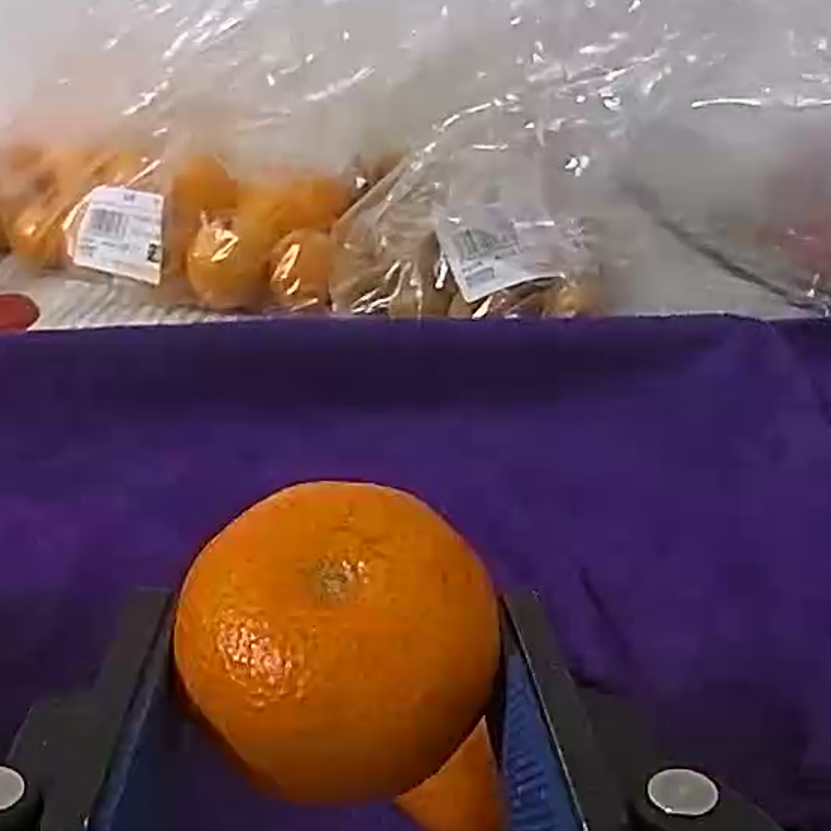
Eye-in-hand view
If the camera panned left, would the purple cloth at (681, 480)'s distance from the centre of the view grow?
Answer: yes
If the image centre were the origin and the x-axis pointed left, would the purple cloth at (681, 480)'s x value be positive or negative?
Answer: negative
